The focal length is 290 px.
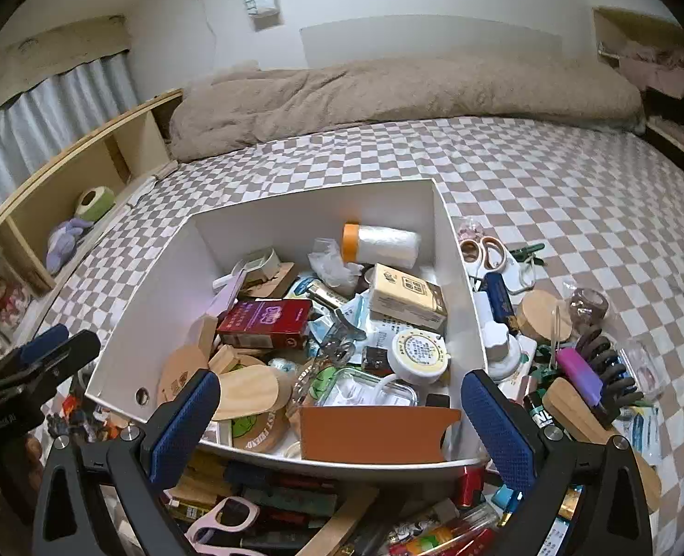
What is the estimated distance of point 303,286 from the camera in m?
0.34

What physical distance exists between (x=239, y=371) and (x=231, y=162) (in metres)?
0.79

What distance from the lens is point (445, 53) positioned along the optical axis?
2.714ft

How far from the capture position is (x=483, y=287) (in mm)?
291

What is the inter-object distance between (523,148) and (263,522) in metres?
0.84

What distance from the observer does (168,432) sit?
63 mm

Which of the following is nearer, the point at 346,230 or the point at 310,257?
the point at 346,230

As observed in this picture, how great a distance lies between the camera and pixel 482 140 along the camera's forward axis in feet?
2.01

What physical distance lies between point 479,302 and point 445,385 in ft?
0.32

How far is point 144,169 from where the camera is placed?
3.088ft

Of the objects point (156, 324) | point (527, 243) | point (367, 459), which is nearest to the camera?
point (367, 459)

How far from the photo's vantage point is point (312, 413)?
0.568 feet

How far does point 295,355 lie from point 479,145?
0.65 m

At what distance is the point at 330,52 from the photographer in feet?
2.95

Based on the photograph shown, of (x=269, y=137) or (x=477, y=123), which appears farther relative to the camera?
(x=269, y=137)

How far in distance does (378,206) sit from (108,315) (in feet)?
1.62

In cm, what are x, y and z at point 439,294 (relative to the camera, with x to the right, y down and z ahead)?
(9.7, 1.5, 27.4)

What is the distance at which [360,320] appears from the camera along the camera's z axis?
0.867 ft

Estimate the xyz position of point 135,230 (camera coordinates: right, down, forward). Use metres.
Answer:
(-0.546, -0.132, 0.607)

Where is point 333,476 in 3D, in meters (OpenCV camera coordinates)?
(-0.006, 0.135, 0.162)

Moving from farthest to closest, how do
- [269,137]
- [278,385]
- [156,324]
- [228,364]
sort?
[269,137] → [156,324] → [228,364] → [278,385]

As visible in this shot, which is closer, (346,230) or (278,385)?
(278,385)

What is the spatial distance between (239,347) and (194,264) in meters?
0.15
